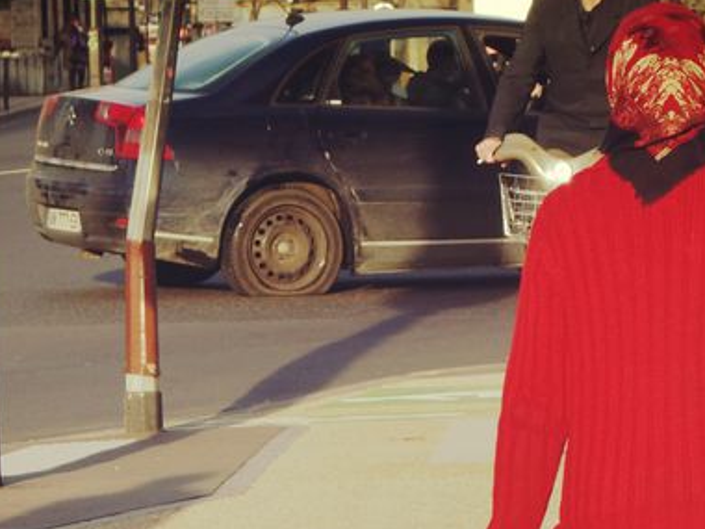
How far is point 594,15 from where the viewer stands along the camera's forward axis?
35.1 feet

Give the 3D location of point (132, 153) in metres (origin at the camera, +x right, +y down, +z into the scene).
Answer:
(-1.21, -0.61, 16.32)

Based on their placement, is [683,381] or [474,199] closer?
[683,381]

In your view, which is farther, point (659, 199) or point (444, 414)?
point (444, 414)

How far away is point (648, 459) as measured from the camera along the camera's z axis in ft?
14.1

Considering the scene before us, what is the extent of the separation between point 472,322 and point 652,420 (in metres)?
11.4

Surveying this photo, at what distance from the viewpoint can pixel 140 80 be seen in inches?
684

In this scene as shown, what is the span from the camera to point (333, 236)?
16.7 metres

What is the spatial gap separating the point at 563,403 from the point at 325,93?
40.5 ft

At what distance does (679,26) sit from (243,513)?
201 inches

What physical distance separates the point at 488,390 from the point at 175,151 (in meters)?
4.08

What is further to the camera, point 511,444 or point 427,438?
point 427,438

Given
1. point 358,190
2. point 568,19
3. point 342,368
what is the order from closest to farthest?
point 568,19, point 342,368, point 358,190

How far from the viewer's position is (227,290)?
694 inches

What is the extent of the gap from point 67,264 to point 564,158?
10145mm

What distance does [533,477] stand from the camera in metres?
4.40

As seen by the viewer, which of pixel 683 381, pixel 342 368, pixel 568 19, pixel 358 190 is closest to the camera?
pixel 683 381

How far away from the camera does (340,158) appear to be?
16559mm

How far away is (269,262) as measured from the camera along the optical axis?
16.7 metres

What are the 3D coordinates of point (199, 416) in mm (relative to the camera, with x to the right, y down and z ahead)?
(-641, 637, 12408)

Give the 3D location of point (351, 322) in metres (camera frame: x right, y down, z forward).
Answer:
(0.00, 0.31, 15.80)

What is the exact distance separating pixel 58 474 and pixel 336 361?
146 inches

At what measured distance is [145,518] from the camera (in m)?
9.26
